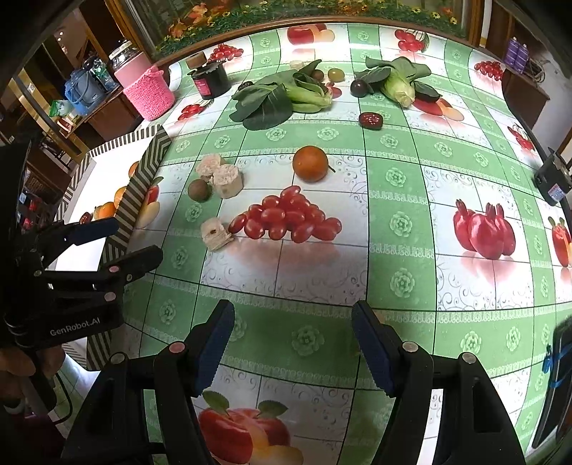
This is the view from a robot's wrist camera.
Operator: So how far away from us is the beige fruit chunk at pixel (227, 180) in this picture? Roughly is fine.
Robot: ~187 millimetres
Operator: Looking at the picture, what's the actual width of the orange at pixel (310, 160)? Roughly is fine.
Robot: ~30 millimetres
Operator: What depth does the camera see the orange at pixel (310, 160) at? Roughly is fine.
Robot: ~169 millimetres
